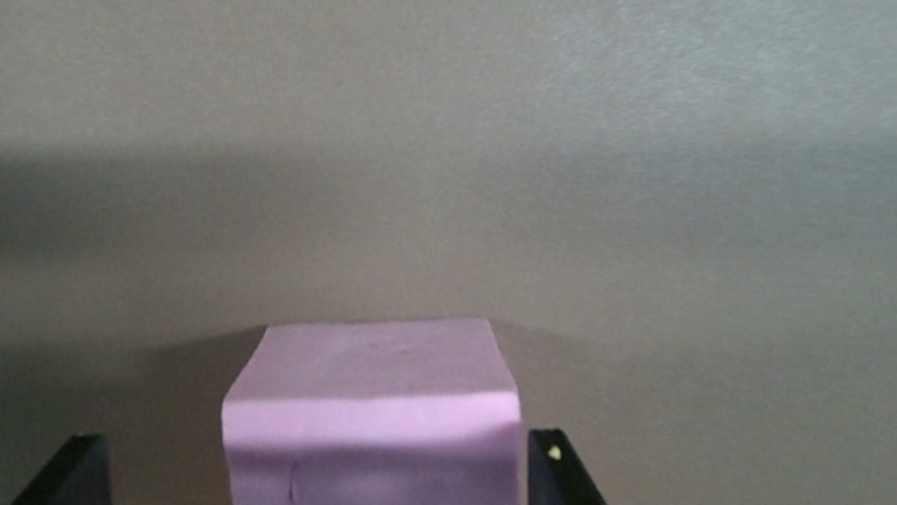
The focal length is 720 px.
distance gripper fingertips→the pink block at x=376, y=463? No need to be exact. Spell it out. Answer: Two centimetres.
